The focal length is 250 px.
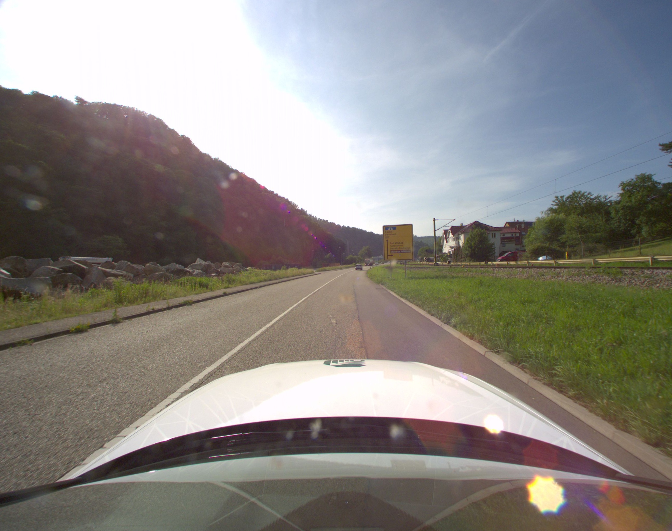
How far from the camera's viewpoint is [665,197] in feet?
109

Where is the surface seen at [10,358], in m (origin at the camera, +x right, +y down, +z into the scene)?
(-5.53, 1.57, 4.21)

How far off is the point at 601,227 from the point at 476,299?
144 feet

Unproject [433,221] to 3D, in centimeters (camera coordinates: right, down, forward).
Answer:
(1480, -666, 3993)

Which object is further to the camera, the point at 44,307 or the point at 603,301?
the point at 44,307

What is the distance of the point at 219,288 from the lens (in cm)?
1549

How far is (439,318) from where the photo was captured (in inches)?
264

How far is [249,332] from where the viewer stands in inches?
232

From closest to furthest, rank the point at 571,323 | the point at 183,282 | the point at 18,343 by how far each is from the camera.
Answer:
the point at 571,323, the point at 18,343, the point at 183,282

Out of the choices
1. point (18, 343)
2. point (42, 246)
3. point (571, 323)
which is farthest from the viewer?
point (42, 246)

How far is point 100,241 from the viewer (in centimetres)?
6984

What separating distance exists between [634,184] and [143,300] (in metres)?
56.1

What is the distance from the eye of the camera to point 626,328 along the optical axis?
11.5ft

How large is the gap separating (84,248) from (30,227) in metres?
12.5

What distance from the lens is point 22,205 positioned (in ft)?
181

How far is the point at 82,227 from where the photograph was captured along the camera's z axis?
72111mm

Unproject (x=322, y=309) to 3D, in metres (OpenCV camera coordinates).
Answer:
(-0.63, 1.59, 8.85)

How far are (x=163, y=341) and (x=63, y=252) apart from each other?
81.3 metres

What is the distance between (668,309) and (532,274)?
1129 centimetres

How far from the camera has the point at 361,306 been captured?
31.3ft

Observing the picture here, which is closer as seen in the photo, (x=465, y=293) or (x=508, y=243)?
(x=465, y=293)

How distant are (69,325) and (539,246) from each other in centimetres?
4697
